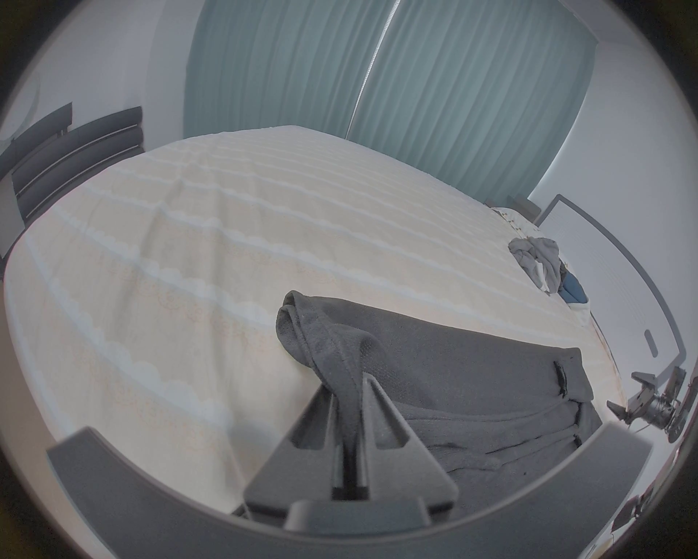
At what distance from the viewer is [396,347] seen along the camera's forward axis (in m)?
0.140

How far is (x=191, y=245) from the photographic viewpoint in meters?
0.151

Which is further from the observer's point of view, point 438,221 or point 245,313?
point 438,221

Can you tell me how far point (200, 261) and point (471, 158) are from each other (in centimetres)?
178.1

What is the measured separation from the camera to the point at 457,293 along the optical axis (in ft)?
0.784

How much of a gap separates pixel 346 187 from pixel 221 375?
369 mm

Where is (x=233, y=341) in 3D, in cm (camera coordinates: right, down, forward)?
(-7.7, 4.2, 11.3)

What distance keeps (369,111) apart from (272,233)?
1.473 meters

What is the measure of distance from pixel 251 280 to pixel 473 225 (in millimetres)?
651

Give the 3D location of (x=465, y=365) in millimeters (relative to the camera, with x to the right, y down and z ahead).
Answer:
(110, 79, 148)

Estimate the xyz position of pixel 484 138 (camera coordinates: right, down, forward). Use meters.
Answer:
(1.056, -1.085, 1.028)

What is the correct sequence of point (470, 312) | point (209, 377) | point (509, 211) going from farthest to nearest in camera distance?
point (509, 211) > point (470, 312) > point (209, 377)

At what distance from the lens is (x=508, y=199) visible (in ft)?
4.313

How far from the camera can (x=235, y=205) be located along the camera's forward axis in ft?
0.698

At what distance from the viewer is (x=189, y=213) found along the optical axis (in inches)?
6.94

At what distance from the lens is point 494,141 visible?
1021 mm

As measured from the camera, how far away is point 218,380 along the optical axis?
0.093 metres

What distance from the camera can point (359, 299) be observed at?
0.177 meters

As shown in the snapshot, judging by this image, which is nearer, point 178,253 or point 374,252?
point 178,253

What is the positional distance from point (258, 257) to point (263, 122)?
170.7cm

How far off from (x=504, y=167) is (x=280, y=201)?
185.2cm

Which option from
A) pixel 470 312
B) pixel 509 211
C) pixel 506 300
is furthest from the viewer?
pixel 509 211

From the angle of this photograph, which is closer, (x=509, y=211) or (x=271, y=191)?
(x=271, y=191)
